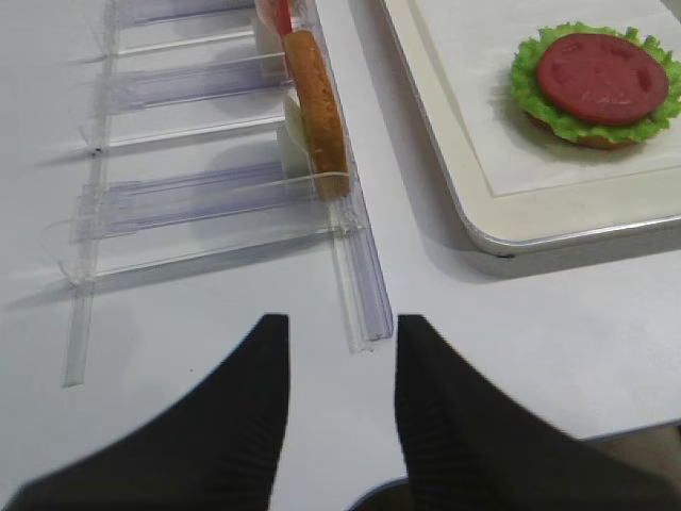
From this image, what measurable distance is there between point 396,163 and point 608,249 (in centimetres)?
14.3

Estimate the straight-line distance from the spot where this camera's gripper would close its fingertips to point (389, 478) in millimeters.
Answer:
162

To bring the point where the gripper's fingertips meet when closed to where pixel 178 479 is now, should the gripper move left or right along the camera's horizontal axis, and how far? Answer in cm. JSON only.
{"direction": "left", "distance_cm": 1.9}

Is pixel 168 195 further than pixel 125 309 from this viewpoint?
Yes

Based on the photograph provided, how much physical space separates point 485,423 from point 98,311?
28.9 cm

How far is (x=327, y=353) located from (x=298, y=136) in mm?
123

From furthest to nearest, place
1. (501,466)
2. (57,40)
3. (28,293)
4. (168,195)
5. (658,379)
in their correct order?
(57,40) > (168,195) > (28,293) > (658,379) > (501,466)

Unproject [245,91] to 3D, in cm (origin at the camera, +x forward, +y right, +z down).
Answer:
(41.0, -7.6, -11.0)

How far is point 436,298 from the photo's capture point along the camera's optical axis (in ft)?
0.999

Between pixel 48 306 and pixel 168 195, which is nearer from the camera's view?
pixel 48 306

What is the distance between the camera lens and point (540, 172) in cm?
34.8

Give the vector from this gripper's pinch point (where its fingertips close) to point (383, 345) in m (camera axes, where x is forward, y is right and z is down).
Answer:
(0.169, 0.022, 0.036)

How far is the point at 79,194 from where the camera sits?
0.360 m

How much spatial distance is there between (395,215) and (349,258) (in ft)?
0.142

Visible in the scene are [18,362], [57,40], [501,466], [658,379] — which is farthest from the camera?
[57,40]

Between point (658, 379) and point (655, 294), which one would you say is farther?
point (655, 294)

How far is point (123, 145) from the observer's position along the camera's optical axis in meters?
0.384

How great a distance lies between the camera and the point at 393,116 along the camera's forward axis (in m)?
0.387

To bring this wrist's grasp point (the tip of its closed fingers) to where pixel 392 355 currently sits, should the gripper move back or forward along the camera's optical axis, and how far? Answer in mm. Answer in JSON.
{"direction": "forward", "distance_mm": 166}

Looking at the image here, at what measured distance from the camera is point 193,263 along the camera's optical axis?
12.81 inches

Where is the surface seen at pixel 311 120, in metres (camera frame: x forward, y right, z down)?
(0.270, -0.016, -0.057)

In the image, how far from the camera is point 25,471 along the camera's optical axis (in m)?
0.263

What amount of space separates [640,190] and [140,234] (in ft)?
1.058

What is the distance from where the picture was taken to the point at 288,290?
31.2cm

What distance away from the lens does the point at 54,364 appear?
0.293 metres

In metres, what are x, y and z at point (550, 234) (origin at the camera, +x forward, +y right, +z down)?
(0.323, 0.129, 0.002)

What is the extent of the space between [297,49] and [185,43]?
0.202m
